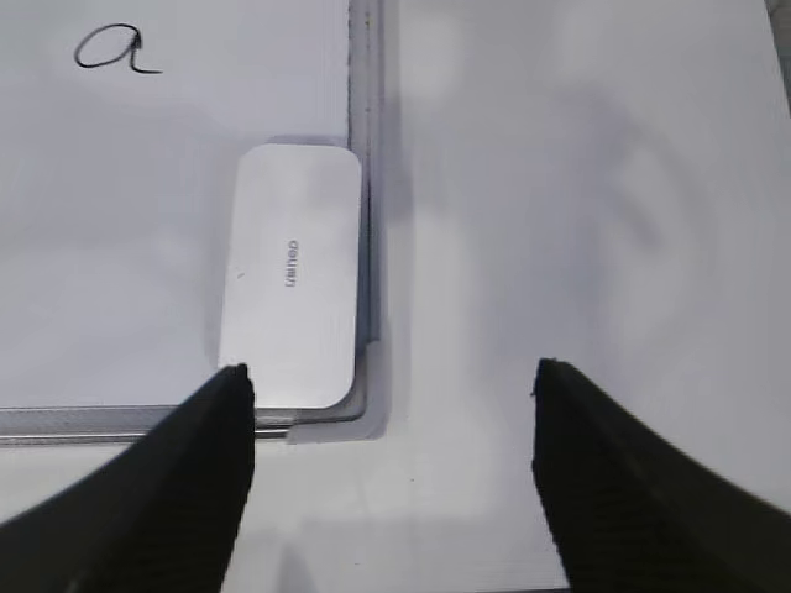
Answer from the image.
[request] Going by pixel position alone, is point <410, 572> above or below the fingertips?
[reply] below
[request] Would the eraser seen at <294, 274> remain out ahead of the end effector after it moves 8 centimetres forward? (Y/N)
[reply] Y
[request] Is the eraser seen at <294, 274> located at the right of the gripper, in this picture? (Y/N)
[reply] N
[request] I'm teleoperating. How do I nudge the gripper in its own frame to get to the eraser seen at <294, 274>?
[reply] left: 4.4 centimetres, down: 4.8 centimetres and forward: 16.7 centimetres
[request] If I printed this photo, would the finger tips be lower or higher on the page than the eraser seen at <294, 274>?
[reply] lower
